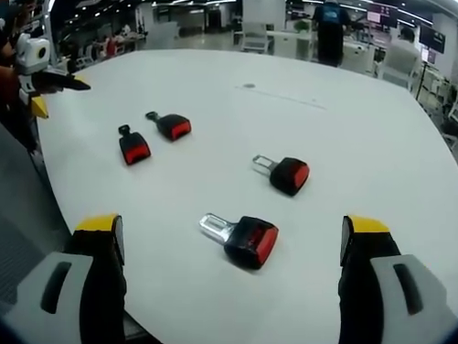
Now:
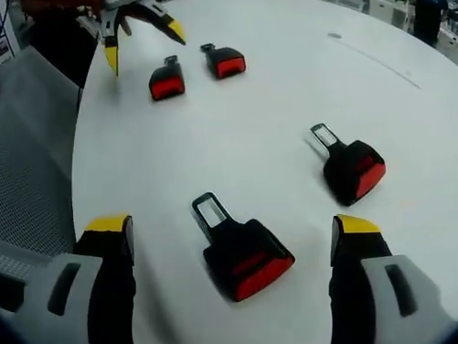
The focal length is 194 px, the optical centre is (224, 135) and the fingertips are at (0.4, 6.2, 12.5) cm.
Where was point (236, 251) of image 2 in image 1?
[243, 237]
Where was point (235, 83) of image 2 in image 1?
[187, 142]
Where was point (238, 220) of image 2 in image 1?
[233, 222]
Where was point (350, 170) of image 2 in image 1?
[286, 174]
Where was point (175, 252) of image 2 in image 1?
[203, 259]
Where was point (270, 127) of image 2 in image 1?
[224, 166]
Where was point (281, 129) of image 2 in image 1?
[232, 166]
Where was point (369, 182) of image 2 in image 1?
[301, 178]
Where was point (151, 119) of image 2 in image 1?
[133, 179]
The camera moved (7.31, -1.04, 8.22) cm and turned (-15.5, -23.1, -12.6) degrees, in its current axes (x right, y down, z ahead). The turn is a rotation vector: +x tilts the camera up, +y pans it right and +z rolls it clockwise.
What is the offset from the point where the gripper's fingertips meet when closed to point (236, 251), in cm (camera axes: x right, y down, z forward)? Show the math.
In image 1: (243, 237)
Lens distortion: noticeable, but triangulation still works here
Corrected for the turn = (243, 237) rotated by (15.5, 23.1, 12.6) degrees = (305, 194)
Shift in x = 305 - 236 = 69 px
Pixels from centre = 305 - 224 = 81 px
Depth = (focal length · move right - pixels from centre · move ahead) / shift = (194 · 7.31 - 81 · 8.22) / 69 = (1418.14 - 665.82) / 69 = 752.32 / 69 = 10.9 cm
Right of the camera ≈ 0.7 cm
Down from the camera ≈ 7.6 cm
From the fingertips = (right, down, depth) - fingertips = (0.7, 7.6, 10.9) - (0.4, 6.2, 12.5) = (0.3, 1.4, -1.6) cm
Would closing now pinch that exact spot? maybe
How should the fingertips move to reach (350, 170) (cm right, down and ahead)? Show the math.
In image 1: (286, 174)
Lens distortion: too large to triangulate
Depth by eye ≈ 13.9 cm
Right of the camera ≈ 10.8 cm
Down from the camera ≈ 3.1 cm
From the fingertips = (right, down, depth) - fingertips = (10.8, 3.1, 13.9) - (0.4, 6.2, 12.5) = (10.4, -3.1, 1.4) cm
Would closing now pinch that exact spot? no
